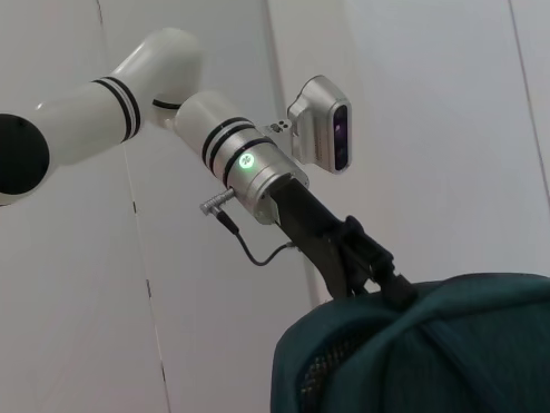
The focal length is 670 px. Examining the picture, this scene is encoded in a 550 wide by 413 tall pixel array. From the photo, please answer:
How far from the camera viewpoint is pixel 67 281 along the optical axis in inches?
53.59

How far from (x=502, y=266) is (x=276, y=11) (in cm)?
77.3

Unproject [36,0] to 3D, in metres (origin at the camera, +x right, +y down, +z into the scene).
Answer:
(-0.489, -0.422, 1.398)

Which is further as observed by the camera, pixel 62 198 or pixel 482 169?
pixel 62 198

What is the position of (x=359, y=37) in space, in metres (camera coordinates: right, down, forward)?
(0.130, -0.262, 1.061)

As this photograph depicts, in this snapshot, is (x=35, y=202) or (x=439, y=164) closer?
(x=439, y=164)

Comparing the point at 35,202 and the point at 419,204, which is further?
the point at 35,202

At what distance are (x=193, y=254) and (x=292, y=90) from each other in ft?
1.287

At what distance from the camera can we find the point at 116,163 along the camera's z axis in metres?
1.388

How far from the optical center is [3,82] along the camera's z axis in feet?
4.495

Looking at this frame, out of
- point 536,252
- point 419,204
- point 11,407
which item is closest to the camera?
point 536,252

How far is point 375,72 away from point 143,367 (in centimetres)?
76.2

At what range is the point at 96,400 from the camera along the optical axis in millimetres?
1357

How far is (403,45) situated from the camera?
0.947 m

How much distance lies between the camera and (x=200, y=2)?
4.745ft

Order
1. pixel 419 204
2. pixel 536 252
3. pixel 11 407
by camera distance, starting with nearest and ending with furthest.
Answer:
pixel 536 252, pixel 419 204, pixel 11 407

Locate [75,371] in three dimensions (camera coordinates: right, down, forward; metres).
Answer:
(-0.405, 0.334, 1.354)

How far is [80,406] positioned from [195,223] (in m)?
0.437

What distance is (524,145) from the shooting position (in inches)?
29.72

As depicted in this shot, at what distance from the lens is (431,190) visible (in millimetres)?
933

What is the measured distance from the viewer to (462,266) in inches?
35.27

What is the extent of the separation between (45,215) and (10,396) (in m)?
0.369

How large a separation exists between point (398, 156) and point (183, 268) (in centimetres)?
57.8
